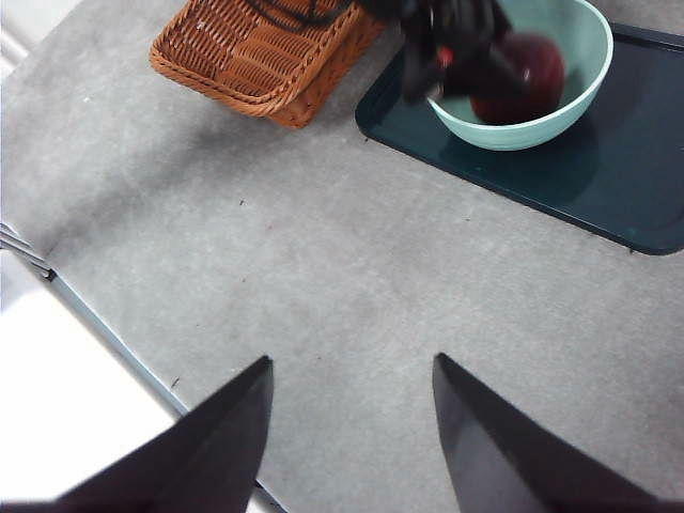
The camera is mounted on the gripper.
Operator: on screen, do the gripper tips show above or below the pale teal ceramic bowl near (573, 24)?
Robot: below
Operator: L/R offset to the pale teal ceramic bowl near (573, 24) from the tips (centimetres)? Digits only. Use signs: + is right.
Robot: 15.1
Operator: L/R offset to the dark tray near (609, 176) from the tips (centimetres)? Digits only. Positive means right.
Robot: 17.1
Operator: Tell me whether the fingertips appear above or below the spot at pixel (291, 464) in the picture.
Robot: above
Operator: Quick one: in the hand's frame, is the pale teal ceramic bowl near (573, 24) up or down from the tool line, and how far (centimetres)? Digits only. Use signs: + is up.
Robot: 10.0
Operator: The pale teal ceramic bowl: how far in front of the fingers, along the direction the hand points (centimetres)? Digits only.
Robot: 25.9
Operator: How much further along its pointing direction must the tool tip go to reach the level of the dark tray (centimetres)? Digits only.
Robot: 21.3
